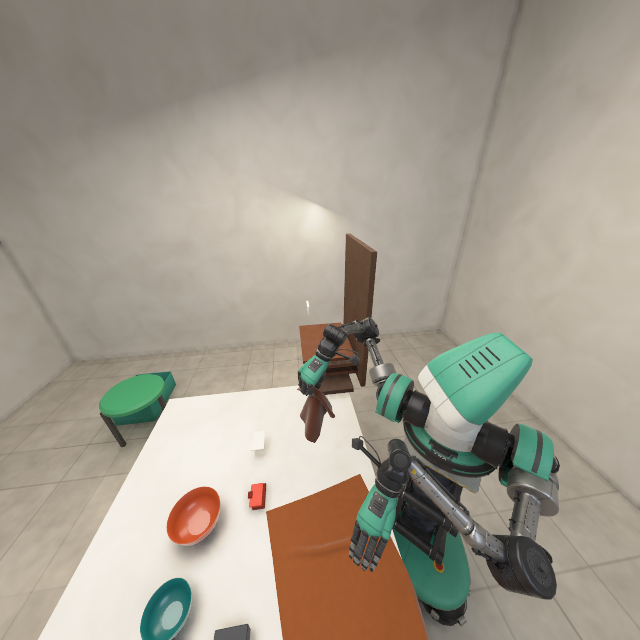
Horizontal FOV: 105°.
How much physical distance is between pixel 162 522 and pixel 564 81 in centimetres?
358.7

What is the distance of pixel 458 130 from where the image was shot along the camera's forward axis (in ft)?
8.017

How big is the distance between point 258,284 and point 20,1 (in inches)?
102.26

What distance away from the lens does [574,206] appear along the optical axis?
1788 mm

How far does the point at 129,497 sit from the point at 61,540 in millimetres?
1097

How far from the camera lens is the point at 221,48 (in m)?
1.970

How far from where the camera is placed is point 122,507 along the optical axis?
0.986 meters

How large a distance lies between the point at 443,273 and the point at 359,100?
2097 mm

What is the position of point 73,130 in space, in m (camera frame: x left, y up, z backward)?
(2.108, 1.621, -2.086)

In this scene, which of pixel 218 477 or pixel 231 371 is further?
pixel 231 371

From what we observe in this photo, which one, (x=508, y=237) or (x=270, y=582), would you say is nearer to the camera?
(x=270, y=582)

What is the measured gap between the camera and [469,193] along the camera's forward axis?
2742mm

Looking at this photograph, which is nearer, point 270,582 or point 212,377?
point 270,582

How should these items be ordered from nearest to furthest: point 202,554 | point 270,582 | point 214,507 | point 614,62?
point 270,582 < point 202,554 < point 214,507 < point 614,62

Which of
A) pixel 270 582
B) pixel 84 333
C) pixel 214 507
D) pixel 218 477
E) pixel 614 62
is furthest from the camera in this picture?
pixel 84 333

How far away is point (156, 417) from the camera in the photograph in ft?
7.411

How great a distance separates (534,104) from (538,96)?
49 millimetres

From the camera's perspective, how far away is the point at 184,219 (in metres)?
2.505

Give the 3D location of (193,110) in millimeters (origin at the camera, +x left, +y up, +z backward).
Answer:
(1101, 1824, -2123)

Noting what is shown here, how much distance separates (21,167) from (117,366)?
209.0 cm

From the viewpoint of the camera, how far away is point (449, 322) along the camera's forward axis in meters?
3.343

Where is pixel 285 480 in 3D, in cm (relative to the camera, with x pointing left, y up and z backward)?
(15.1, -70.1, -106.5)

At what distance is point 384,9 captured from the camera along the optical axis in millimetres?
1983
